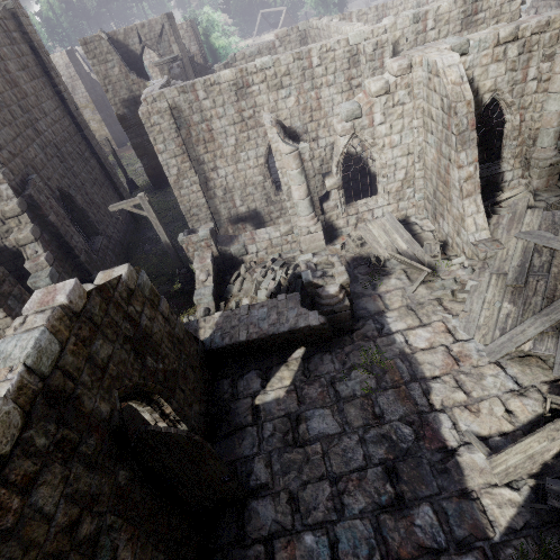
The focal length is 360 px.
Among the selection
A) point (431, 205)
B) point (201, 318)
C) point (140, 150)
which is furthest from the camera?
point (140, 150)

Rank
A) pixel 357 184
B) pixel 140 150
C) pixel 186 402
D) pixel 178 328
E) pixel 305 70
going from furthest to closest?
1. pixel 140 150
2. pixel 357 184
3. pixel 305 70
4. pixel 178 328
5. pixel 186 402

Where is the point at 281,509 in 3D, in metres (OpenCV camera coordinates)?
(0.05, 5.24, 7.94)

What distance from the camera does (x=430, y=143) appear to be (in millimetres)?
13183

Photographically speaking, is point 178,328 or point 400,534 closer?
point 400,534

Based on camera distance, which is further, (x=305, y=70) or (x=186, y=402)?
(x=305, y=70)

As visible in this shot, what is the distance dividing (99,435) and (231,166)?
46.8ft

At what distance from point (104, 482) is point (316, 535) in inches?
181

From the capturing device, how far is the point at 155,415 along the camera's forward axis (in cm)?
806

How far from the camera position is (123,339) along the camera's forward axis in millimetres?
7089

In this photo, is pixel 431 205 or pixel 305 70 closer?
pixel 431 205

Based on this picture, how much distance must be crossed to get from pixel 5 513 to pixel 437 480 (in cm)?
759

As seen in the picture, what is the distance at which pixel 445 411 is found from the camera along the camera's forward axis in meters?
8.67

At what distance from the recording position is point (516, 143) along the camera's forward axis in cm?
1437

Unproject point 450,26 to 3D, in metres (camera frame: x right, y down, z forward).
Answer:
(7.24, -10.68, 15.41)

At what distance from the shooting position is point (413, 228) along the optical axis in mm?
15034

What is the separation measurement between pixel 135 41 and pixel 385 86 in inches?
1036

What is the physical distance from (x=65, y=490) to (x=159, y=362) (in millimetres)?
3664

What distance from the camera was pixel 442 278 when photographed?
12.4 m

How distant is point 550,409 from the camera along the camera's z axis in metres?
7.98

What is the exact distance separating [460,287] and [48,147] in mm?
18846

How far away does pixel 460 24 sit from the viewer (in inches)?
607

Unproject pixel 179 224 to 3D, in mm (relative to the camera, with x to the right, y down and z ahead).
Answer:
(-5911, -3239, 21811)
